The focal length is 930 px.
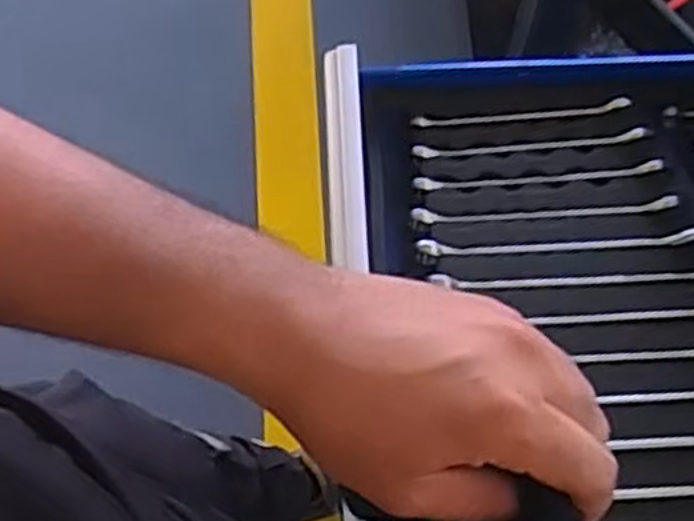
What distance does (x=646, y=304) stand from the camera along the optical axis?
1.909ft

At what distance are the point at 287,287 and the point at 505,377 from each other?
0.264ft

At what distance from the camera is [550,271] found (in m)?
0.594

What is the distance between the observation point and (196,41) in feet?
5.316

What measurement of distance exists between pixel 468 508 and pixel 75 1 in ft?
4.885

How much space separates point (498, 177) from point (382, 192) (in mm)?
78

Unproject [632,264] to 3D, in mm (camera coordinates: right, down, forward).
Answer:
(183, 3, 591)

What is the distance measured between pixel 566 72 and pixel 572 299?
0.522 ft

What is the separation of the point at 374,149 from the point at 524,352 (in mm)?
327

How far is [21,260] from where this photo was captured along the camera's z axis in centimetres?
31.3

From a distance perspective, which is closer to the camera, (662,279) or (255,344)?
(255,344)

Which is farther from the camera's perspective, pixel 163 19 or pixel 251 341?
pixel 163 19

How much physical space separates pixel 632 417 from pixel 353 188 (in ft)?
0.747

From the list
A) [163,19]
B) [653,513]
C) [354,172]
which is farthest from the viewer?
[163,19]

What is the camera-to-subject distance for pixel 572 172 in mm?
617

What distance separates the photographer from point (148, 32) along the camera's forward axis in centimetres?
161.6

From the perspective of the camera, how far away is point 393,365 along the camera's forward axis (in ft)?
1.012

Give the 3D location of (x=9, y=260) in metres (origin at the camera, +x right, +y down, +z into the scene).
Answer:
(-0.112, 0.000, 0.313)

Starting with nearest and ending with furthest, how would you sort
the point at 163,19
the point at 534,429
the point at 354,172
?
the point at 534,429
the point at 354,172
the point at 163,19

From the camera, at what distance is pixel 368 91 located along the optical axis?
2.034ft

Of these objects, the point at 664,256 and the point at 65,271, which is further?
the point at 664,256

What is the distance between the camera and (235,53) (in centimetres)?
162.4

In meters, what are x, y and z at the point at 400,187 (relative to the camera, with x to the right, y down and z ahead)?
(0.036, -0.049, 0.621)
